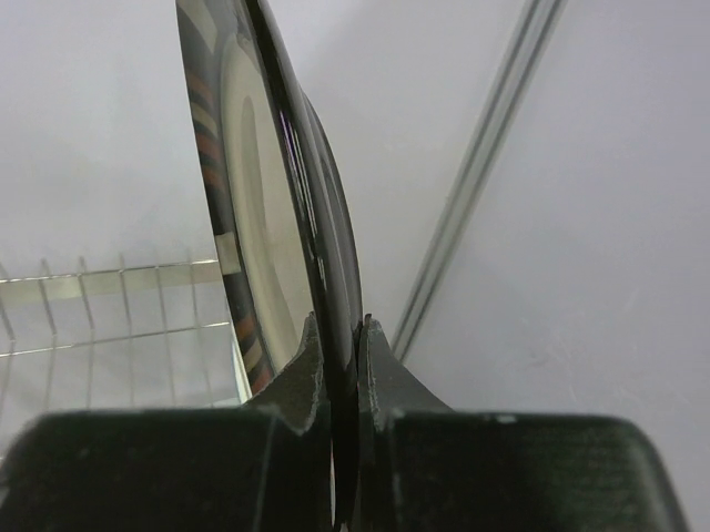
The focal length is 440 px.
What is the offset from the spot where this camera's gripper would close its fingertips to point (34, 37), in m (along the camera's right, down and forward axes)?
(-0.225, -0.185, 0.157)

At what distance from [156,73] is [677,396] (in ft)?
1.775

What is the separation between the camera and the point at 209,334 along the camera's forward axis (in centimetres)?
59.9

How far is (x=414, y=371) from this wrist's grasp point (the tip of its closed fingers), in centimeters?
67.9

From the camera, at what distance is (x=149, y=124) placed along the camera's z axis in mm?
378

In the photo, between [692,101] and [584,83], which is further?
[584,83]

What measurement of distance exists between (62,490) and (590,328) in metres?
0.518

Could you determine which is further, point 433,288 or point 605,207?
point 433,288

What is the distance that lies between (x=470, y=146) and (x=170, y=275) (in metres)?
0.390

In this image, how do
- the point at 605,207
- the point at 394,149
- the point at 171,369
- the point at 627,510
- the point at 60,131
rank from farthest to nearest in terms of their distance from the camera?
the point at 171,369, the point at 394,149, the point at 605,207, the point at 60,131, the point at 627,510

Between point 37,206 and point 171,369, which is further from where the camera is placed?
point 171,369

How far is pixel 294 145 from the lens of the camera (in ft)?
0.310

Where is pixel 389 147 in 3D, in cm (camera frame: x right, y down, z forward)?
(4.3, -13.9, 50.5)

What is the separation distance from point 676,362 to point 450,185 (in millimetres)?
324

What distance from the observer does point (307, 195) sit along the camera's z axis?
0.311 feet

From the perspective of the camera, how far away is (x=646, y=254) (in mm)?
405

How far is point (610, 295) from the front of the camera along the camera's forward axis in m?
0.442

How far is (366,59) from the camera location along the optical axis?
1.376 ft

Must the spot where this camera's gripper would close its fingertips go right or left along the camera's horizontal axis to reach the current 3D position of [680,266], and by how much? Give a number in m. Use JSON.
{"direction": "right", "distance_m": 0.293}

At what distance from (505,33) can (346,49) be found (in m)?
0.189

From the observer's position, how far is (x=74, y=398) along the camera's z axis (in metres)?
0.583

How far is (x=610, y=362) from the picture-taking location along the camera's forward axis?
449 mm

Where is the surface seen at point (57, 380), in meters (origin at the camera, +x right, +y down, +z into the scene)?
(-0.378, 0.145, 0.548)

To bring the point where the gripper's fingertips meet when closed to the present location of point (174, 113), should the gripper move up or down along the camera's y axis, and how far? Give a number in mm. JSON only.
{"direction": "up", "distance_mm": 156}

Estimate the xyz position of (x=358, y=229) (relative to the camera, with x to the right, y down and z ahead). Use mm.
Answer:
(8, -49, 579)

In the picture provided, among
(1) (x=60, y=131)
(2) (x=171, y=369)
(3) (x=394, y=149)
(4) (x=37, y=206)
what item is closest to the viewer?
(1) (x=60, y=131)

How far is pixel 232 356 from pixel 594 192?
0.520 m
